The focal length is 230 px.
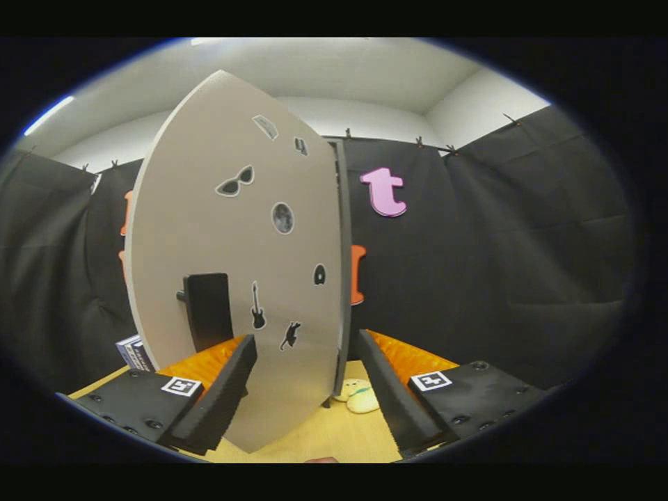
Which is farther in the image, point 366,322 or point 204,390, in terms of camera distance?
point 366,322

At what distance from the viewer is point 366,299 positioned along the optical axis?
917 mm

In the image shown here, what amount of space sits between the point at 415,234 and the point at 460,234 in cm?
26.0

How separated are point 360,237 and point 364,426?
2.588 ft

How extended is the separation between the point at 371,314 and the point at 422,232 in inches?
18.00

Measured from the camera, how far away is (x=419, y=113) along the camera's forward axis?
5.987 feet

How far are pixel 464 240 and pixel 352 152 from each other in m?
0.711

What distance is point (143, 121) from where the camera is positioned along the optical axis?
1259 millimetres

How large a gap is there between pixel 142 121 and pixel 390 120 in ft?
7.952

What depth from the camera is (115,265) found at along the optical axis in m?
0.743

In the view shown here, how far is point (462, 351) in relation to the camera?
2.841 feet

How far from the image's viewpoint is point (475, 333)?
861 millimetres

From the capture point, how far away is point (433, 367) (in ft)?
0.316

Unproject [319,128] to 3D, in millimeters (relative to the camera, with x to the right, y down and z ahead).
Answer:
(-79, -1123, 1581)

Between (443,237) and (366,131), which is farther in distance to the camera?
(366,131)

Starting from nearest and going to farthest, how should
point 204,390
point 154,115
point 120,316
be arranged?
1. point 204,390
2. point 120,316
3. point 154,115

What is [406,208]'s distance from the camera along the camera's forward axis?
3.158ft

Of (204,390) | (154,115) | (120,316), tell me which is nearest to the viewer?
(204,390)

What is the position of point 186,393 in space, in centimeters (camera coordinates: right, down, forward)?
(-5.6, 6.6, 5.8)

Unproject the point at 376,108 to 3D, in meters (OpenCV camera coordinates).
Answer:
(0.454, -1.522, 1.725)

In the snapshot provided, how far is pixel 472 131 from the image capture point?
1.349 m

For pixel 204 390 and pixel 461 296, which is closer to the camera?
pixel 204 390

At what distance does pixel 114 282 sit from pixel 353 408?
4.092 ft
